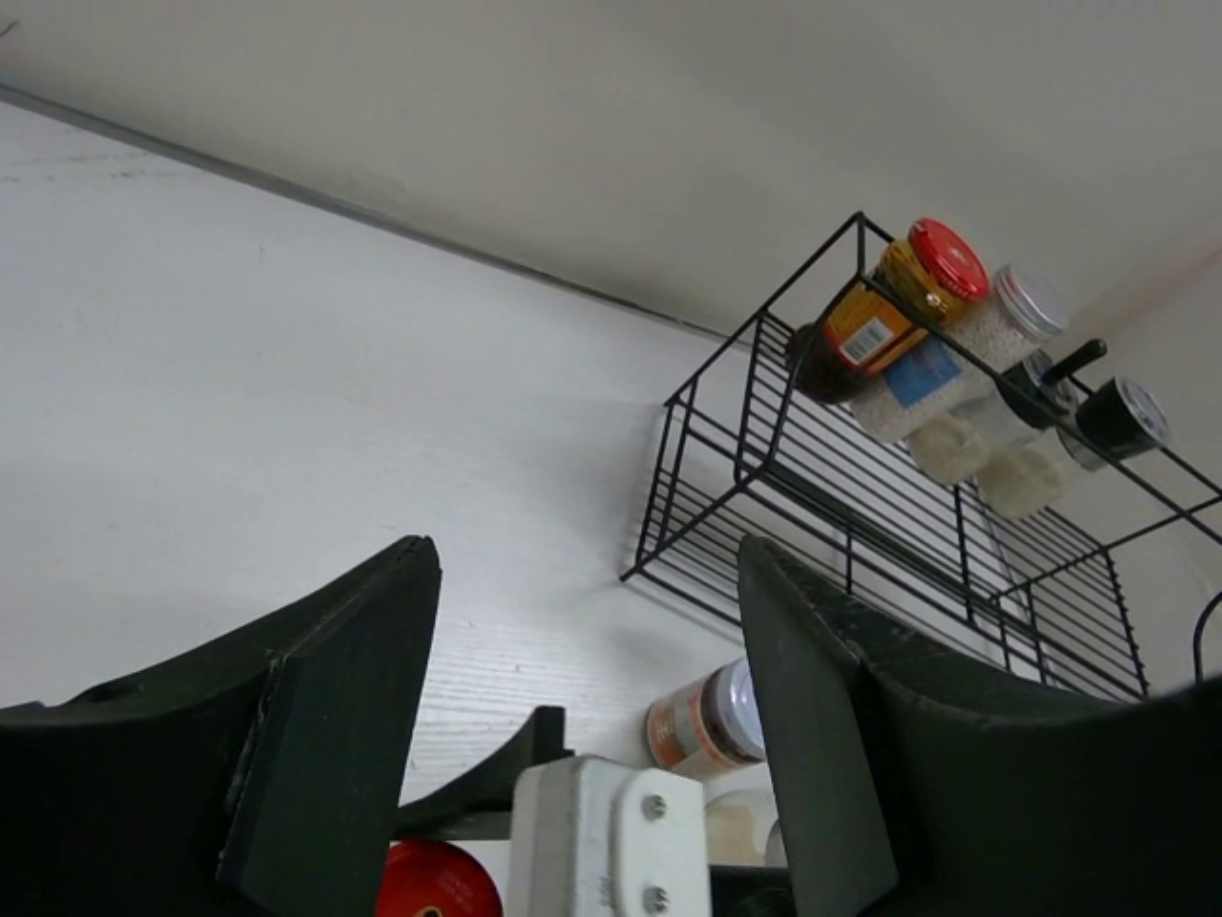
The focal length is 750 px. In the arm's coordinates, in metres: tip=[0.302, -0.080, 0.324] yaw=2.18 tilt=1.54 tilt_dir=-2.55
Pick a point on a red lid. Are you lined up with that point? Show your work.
Red lid: at (944, 253)
Going straight down, the gripper lands at: (287, 835)
Gap right in the picture ≈ 0.266 m
Gap up in the picture ≈ 0.311 m
Picture right, in the arm's axes = (cos(yaw), sin(yaw)) = (cos(2.18), sin(2.18)) = (-0.572, 0.820)
Picture up, in the arm's axes = (-sin(yaw), cos(yaw)) = (-0.820, -0.572)
Move = gap right × picture right + gap up × picture up = 0.266 × (-0.572, 0.820) + 0.311 × (-0.820, -0.572) = (-0.407, 0.040) m
Goal = tip + move = (0.302, -0.080) + (-0.407, 0.040) = (-0.105, -0.040) m
Length of the move = √((-0.407)² + 0.040²) = 0.409 m
Lined up (within 0.02 m)? 0.409 ≥ 0.02, so no
